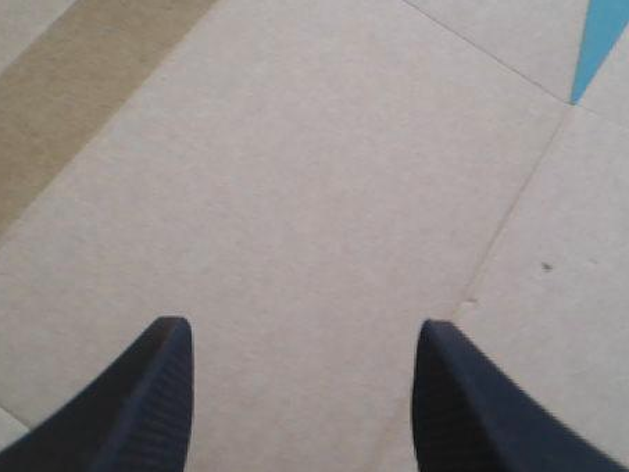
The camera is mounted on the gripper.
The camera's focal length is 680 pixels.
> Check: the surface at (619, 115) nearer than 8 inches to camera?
No.
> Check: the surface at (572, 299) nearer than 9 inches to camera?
No.
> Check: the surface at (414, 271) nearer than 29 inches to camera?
Yes.
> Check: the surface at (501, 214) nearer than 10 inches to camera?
No.
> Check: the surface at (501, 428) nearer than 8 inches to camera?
Yes.
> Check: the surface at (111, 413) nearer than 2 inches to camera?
No.
